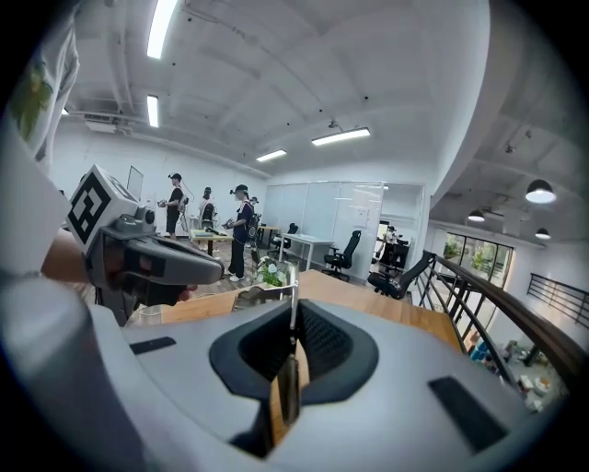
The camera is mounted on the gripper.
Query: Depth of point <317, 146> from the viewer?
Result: approx. 3.59m
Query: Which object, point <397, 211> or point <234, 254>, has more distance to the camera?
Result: point <397, 211>
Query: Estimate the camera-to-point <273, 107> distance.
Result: approx. 2.51m
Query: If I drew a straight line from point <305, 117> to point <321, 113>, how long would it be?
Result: approx. 0.44m
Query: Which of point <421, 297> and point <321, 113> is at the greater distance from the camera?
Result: point <321, 113>
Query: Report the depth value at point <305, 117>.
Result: approx. 2.69m
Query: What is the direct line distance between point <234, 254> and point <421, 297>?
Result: approx. 3.27m
